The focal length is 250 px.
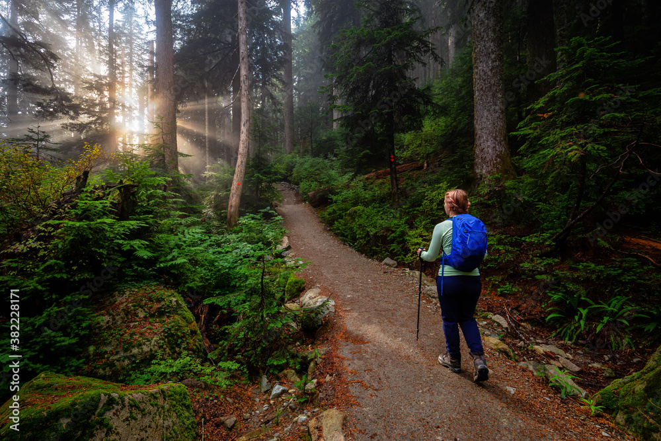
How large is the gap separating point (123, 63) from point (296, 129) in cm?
1962

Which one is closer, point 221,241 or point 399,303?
point 399,303

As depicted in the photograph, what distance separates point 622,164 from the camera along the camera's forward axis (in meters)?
3.81

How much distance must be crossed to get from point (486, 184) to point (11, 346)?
29.7 feet

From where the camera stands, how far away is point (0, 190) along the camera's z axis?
3998mm

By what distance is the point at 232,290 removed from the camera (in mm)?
5062

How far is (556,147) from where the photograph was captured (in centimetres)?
434

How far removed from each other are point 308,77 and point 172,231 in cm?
4017

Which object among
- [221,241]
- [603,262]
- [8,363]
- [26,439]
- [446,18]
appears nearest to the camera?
[26,439]

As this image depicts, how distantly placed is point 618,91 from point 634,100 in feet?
1.53

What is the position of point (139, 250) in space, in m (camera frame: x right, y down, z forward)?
(-3.09, 0.48, 4.01)

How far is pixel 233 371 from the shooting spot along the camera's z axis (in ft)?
11.3

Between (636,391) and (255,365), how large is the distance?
4.33 meters

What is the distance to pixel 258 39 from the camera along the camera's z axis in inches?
668

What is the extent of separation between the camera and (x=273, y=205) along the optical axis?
13.6 m

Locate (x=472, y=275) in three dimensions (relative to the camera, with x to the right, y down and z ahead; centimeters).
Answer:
(162, 63, 284)

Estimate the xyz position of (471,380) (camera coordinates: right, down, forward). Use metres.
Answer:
(1.65, 1.87, 2.91)

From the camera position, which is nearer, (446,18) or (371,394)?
(371,394)

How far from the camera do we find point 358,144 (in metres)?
10.2

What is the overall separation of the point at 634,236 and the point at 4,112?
43.7 meters

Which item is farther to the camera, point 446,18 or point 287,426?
point 446,18

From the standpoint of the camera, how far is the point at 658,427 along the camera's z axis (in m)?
2.17

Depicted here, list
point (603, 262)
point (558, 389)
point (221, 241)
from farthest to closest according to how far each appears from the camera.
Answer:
point (221, 241), point (603, 262), point (558, 389)
